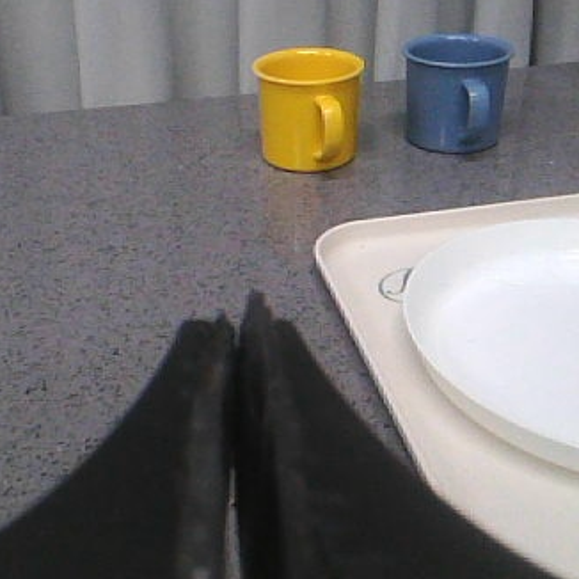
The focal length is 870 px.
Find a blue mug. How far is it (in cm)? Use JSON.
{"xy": [455, 71], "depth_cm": 58.1}
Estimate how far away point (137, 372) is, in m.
0.395
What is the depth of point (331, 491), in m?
0.073
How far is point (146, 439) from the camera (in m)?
0.082
